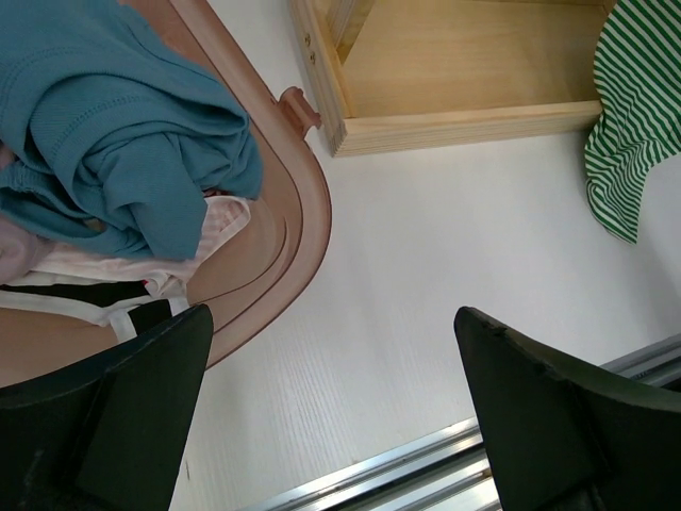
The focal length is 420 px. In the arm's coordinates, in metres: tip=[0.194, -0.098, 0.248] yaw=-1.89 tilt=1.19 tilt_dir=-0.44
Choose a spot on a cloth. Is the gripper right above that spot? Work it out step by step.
Cloth: pixel (119, 128)
Going straight down, the gripper lands at: (257, 358)
Gap right in the picture ≈ -0.108 m
Gap up in the picture ≈ 0.122 m
Picture right, in the arm's axes = (cos(yaw), sin(yaw)) = (cos(-1.89), sin(-1.89)) = (-0.314, -0.949)
Picture up, in the arm's axes = (-sin(yaw), cos(yaw)) = (0.949, -0.314)
Move = gap right × picture right + gap up × picture up = -0.108 × (-0.314, -0.949) + 0.122 × (0.949, -0.314) = (0.150, 0.064) m
Target = tip + move = (0.194, -0.098) + (0.150, 0.064) = (0.344, -0.034) m
Distance to move = √(0.150² + 0.064²) = 0.163 m
Lined up (within 0.02 m)? 0.163 ≥ 0.02, so no
